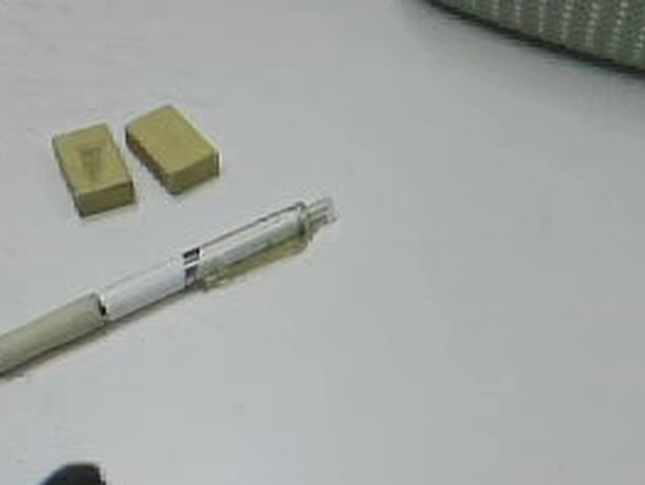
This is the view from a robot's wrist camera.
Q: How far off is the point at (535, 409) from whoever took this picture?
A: About 397 millimetres from the camera.
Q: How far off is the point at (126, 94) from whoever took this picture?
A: About 493 millimetres from the camera.
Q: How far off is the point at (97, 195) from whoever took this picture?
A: About 445 millimetres from the camera.
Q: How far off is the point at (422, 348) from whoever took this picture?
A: About 413 millimetres from the camera.
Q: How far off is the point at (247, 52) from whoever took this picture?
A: About 511 millimetres from the camera.
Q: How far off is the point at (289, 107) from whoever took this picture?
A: About 491 millimetres from the camera.
